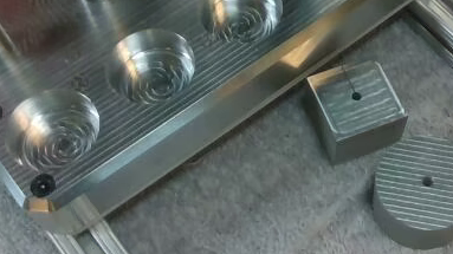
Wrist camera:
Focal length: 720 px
10 cm of clearance, enough for the metal block @ x=354, y=110? Yes
Calculate the distance from the metal block @ x=354, y=110 to the disc @ x=425, y=190. A rough figure will do. Around 5 cm
Find the distance between the disc @ x=425, y=190 and the camera. A rough figure will do. Around 34 cm
Give me the depth of the metal block @ x=354, y=110. A rough figure will do. Around 36 cm
